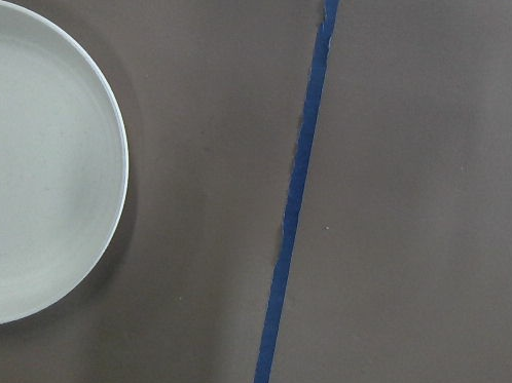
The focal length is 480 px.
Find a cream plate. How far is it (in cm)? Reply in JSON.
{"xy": [22, 161], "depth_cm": 31.5}
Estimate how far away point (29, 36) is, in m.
0.303
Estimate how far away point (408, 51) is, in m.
0.310
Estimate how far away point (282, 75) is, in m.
0.312
